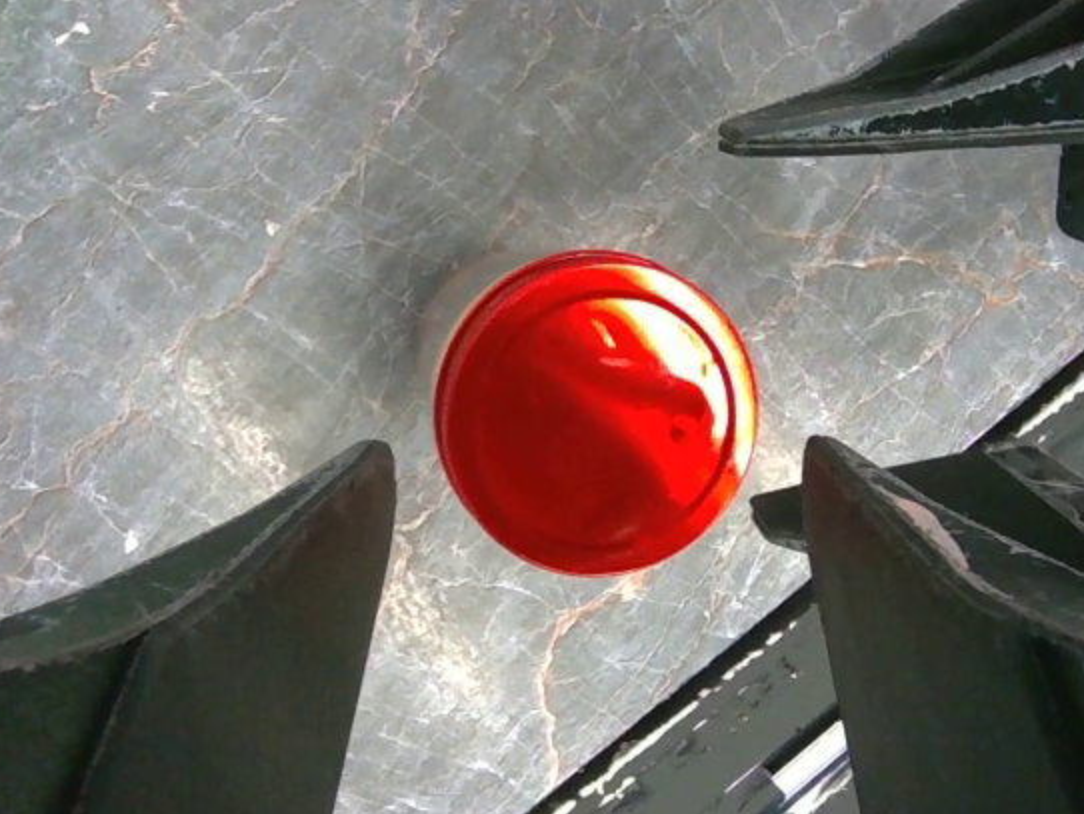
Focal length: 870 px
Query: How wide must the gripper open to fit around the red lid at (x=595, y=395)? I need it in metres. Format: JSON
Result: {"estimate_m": 0.063}
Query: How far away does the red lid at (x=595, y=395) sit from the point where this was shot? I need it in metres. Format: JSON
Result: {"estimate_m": 0.161}
